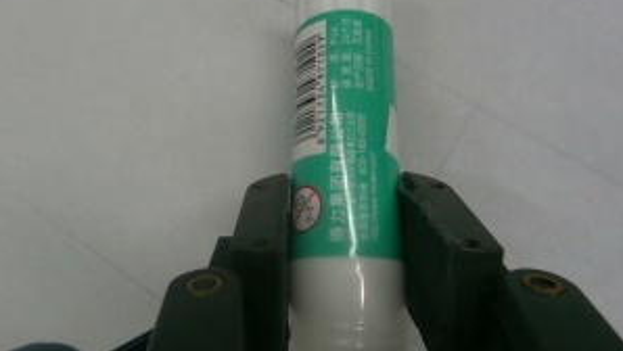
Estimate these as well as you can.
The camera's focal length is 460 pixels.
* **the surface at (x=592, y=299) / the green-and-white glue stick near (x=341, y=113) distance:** 8.3 cm
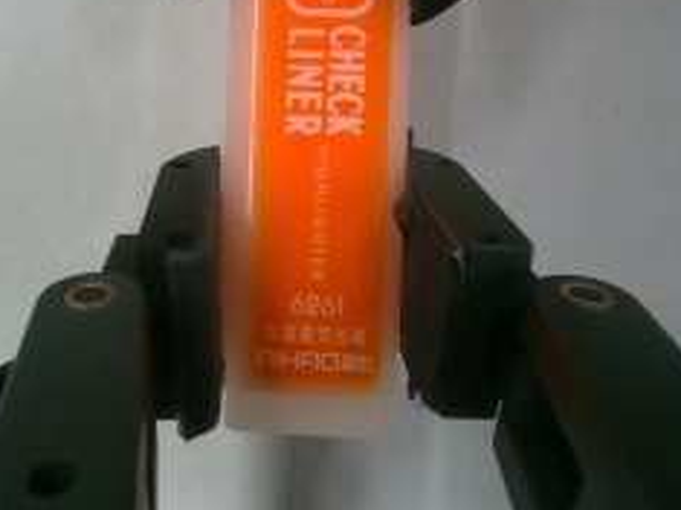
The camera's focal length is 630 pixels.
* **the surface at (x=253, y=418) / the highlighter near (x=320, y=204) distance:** 2.9 cm
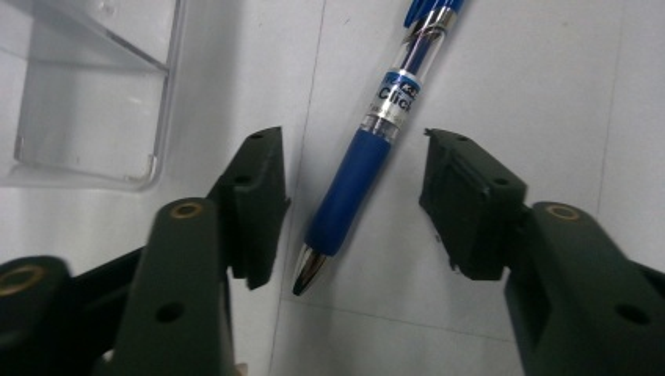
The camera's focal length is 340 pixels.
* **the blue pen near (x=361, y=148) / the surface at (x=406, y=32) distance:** 4.0 cm
